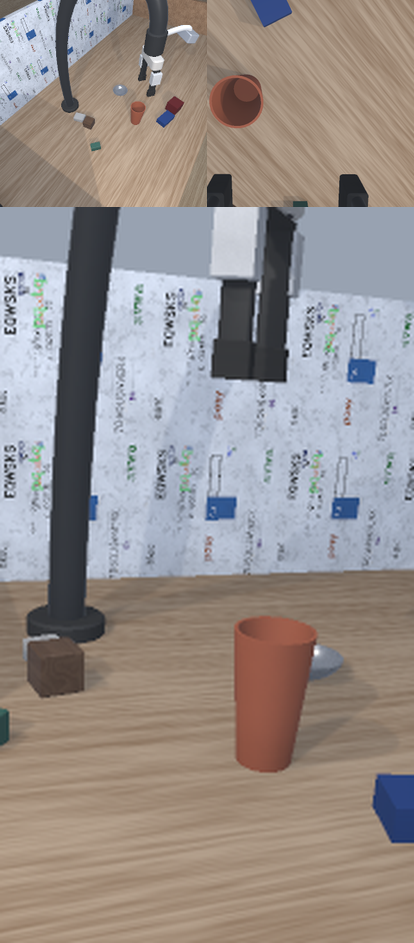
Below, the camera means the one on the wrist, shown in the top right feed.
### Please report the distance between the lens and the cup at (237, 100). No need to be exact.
45 cm

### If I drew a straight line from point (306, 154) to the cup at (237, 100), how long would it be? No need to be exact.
15 cm

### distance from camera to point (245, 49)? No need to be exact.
45 cm

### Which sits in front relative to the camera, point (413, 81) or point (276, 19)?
Point (276, 19)

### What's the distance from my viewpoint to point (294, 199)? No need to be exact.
51 cm

